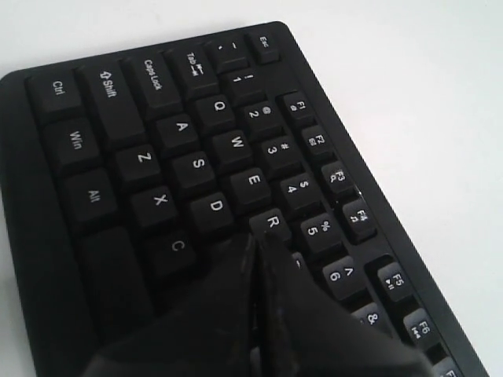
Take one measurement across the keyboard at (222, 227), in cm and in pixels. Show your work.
Real size ≈ 14.6 cm
Edges: (15, 265), (384, 198)
Size in the image = sqrt((384 - 15)^2 + (265 - 198)^2) = 375 px
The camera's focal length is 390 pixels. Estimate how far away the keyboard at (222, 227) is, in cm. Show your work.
Distance from the camera = focal length * real size / size in the image = 390 * 14.6 / 375 = 15.2 cm
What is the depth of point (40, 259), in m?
0.134
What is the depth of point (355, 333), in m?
0.063
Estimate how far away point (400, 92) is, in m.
0.234
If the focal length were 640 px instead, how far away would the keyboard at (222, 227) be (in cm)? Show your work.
Distance from the camera = focal length * real size / size in the image = 640 * 14.6 / 375 = 24.9 cm
